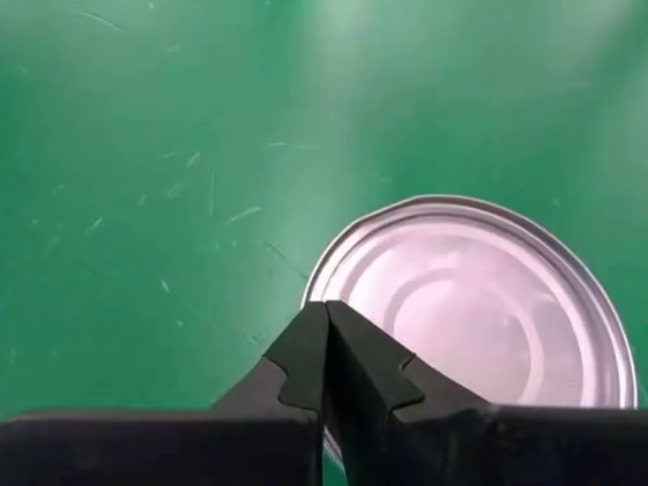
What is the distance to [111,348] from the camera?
130 millimetres

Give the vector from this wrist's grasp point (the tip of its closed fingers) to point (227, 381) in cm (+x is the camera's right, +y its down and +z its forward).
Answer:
(-3.1, 2.2, 2.1)

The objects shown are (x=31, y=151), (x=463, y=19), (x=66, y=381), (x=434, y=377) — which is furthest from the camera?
(x=463, y=19)

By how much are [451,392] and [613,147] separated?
6.72 inches

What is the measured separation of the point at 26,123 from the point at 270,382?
15.5cm

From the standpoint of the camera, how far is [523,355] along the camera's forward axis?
0.394 ft

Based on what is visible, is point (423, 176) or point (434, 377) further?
point (423, 176)

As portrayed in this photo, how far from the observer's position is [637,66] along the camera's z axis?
209 mm

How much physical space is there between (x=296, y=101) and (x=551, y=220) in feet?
0.352

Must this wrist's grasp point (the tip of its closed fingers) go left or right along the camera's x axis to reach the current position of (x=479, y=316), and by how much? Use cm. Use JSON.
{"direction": "right", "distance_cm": 4.1}

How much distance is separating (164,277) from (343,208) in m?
0.067

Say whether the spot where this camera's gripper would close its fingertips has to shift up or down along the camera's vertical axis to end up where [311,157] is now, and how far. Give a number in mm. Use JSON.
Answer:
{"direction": "up", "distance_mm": 53}

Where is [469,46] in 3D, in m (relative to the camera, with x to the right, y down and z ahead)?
(0.064, -0.088, 0.201)

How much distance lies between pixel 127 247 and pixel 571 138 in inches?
7.03

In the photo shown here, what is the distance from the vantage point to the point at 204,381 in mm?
130

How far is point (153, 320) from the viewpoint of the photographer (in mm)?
135

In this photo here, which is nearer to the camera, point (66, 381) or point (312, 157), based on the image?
point (66, 381)

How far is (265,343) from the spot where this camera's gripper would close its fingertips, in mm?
35

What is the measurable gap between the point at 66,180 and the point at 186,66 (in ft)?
0.221

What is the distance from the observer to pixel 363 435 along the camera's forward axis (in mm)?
71

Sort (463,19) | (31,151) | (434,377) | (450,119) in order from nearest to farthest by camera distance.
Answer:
1. (434,377)
2. (31,151)
3. (450,119)
4. (463,19)

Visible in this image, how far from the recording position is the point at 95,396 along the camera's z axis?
0.406ft

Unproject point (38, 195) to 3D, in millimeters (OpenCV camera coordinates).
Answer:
(-101, -17, 146)

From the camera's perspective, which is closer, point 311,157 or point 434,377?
point 434,377

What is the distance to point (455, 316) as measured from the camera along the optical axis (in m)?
0.125

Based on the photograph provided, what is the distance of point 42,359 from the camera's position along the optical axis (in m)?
0.126

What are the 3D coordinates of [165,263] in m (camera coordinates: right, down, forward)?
(-0.053, 0.007, 0.142)
